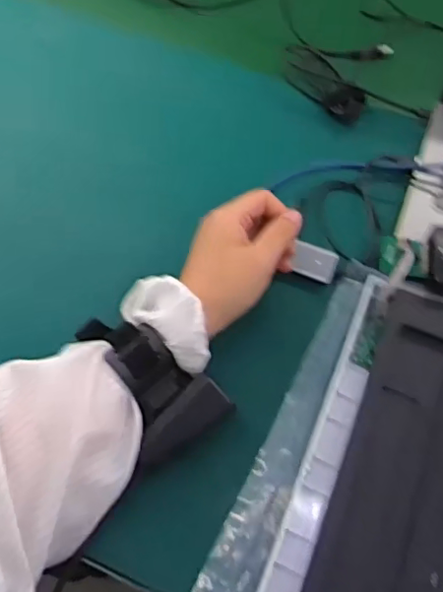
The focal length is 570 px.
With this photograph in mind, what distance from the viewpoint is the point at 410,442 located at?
40.1cm

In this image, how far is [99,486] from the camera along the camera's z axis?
378 millimetres

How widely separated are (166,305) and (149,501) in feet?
0.44

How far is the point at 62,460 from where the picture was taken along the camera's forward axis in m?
0.36

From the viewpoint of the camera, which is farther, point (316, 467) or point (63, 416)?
point (316, 467)

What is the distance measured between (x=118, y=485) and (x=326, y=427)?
145 millimetres

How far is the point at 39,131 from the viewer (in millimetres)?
595

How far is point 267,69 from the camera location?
1.857 ft

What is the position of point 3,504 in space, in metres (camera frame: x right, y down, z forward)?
(-0.124, 0.116, 0.352)

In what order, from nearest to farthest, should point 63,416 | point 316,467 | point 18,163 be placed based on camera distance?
point 63,416 → point 316,467 → point 18,163

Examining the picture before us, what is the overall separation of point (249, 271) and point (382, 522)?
181 millimetres

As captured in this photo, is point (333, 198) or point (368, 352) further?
point (333, 198)

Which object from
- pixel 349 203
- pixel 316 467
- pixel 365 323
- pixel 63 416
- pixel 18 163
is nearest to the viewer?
pixel 63 416

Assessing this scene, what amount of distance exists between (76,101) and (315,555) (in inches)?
18.77

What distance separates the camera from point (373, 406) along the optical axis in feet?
1.35

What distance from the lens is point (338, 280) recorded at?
47.0 centimetres

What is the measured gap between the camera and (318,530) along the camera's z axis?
0.39 meters

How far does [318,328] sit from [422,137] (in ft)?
0.71

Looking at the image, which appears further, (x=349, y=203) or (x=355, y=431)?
(x=349, y=203)

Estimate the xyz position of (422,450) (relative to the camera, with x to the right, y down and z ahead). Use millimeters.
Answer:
(136, 102, 399)

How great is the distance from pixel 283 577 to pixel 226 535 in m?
0.04

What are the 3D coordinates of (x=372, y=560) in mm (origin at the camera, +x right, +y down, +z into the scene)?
(93, 159, 372)

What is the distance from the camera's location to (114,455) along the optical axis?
1.250ft
